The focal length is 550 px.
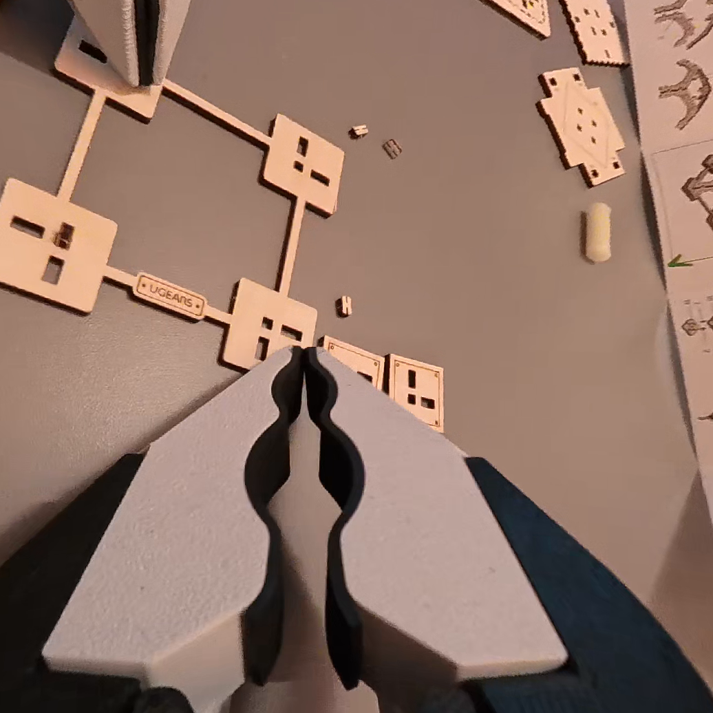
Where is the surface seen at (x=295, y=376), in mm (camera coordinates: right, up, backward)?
(-14, -5, -124)

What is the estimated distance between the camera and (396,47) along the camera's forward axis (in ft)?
0.738

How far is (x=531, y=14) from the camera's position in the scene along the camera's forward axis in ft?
0.943

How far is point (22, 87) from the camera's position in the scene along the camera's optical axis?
0.441ft

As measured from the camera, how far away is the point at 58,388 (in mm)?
120

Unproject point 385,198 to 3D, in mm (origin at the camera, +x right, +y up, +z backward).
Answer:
(8, 53, -199)

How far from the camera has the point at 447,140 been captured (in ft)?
0.750

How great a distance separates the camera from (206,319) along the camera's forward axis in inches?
5.75

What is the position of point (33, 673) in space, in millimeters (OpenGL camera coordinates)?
(-36, -36, -56)

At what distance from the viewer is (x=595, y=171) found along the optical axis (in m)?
0.285

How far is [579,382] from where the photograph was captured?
0.779 feet

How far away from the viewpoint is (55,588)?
66 millimetres
